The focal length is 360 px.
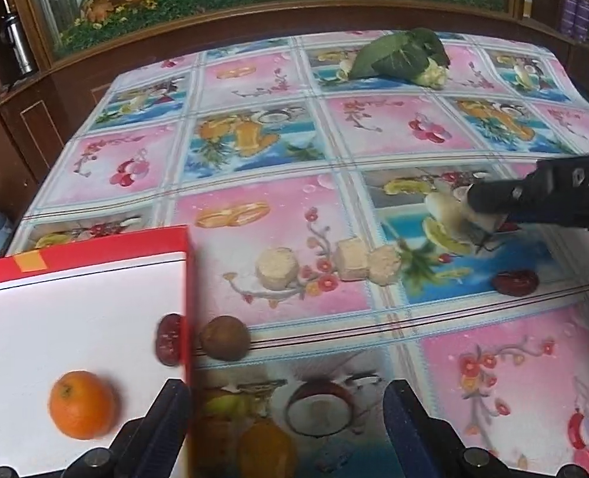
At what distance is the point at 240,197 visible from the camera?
0.277 meters

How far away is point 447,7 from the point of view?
1.043 metres

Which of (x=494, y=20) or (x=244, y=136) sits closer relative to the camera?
(x=244, y=136)

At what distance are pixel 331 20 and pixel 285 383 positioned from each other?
1236mm

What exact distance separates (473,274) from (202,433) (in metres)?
0.184

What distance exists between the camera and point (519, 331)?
0.178 metres

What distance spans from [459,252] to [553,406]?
0.116 meters

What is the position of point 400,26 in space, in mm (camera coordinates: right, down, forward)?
(372, -772, 1098)

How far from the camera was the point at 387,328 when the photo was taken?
18.9 cm

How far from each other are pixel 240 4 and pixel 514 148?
1130 mm

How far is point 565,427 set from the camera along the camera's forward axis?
133mm

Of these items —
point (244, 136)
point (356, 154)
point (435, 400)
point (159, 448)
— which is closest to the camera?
point (159, 448)

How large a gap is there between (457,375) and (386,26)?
1.276 metres

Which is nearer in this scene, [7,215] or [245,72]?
[245,72]

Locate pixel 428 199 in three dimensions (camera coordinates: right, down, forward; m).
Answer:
(0.100, -0.032, 0.261)

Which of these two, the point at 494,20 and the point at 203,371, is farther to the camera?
the point at 494,20

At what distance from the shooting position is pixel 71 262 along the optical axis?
0.711 ft

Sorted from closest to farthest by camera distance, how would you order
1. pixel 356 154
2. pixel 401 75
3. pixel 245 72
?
pixel 356 154 → pixel 401 75 → pixel 245 72

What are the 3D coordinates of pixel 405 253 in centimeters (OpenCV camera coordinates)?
(7.1, 0.8, 22.6)

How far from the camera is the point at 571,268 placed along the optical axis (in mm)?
207

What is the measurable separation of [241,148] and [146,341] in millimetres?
204

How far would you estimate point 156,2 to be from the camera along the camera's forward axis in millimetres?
1015

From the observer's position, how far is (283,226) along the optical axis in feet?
0.825
